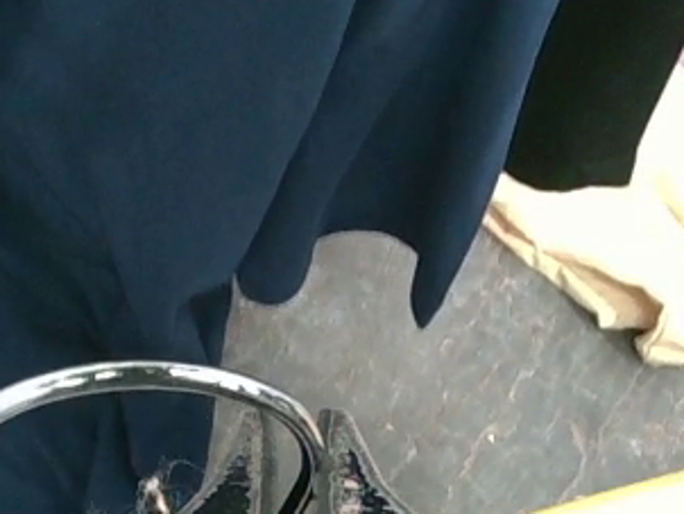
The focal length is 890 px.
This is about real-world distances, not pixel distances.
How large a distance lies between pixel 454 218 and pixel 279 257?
93 millimetres

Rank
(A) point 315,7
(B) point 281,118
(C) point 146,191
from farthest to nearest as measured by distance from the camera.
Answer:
(C) point 146,191
(B) point 281,118
(A) point 315,7

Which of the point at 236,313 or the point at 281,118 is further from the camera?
the point at 236,313

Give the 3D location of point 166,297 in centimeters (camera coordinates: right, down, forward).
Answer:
(-8.9, 2.1, 44.4)

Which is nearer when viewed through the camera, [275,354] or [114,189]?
[114,189]

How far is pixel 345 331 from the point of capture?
2.127ft

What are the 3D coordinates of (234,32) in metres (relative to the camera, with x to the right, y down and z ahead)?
(-0.042, -0.086, 0.343)

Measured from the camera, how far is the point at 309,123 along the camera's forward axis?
0.370m

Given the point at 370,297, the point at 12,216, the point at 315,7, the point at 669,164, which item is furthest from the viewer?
the point at 669,164

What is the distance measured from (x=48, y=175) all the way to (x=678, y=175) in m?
0.514

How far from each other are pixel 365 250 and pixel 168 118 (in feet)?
1.040

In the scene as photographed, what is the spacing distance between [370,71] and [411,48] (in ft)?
0.060

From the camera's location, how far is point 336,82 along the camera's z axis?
358 millimetres

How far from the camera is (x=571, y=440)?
666 millimetres

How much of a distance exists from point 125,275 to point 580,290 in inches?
15.65

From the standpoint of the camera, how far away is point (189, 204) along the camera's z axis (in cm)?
40.5

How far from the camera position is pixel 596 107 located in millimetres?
452

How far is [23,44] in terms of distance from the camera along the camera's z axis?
1.363 feet

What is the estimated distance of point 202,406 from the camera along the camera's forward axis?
55.5 cm

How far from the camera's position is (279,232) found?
0.424 meters

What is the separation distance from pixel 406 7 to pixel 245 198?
111mm

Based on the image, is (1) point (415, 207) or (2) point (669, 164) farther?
(2) point (669, 164)

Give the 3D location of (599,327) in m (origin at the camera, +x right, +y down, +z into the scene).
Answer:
(0.210, 0.058, 0.727)
